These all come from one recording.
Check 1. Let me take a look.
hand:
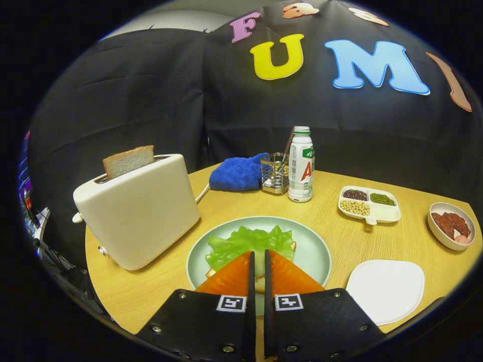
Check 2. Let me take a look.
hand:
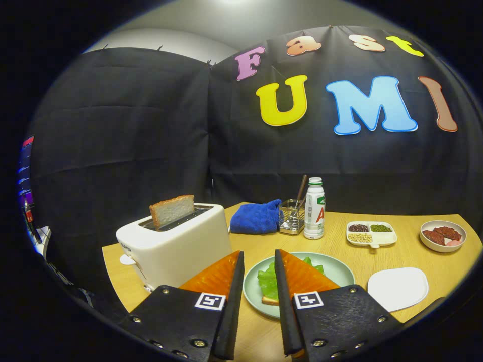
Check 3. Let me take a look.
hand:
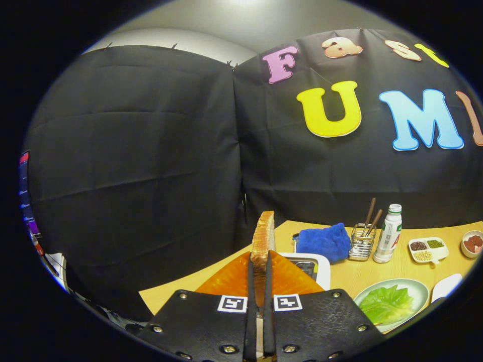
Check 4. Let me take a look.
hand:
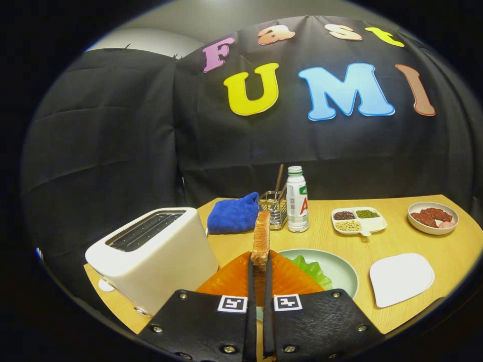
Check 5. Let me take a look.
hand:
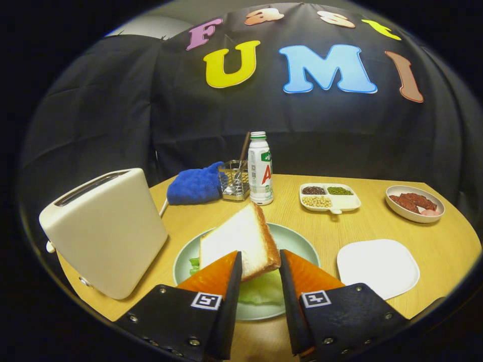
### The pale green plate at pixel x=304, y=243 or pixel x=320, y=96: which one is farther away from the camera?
pixel x=320, y=96

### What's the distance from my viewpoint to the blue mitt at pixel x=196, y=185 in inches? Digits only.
19.4

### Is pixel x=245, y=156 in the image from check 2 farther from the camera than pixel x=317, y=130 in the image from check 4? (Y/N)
Y.

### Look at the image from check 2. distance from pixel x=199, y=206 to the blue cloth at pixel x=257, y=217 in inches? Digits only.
10.6

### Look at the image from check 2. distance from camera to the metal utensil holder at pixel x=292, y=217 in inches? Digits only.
19.6

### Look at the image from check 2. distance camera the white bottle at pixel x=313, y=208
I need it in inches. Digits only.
16.7

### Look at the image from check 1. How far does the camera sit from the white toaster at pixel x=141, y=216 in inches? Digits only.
8.5

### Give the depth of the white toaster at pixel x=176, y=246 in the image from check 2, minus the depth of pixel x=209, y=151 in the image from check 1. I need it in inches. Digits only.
-39.1

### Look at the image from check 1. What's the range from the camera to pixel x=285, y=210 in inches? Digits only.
15.3

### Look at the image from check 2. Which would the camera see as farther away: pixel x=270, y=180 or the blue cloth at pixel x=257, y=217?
pixel x=270, y=180

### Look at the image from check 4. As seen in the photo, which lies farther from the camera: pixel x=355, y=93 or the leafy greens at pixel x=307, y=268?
pixel x=355, y=93

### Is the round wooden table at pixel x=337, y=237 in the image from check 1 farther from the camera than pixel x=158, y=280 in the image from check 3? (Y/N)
N.

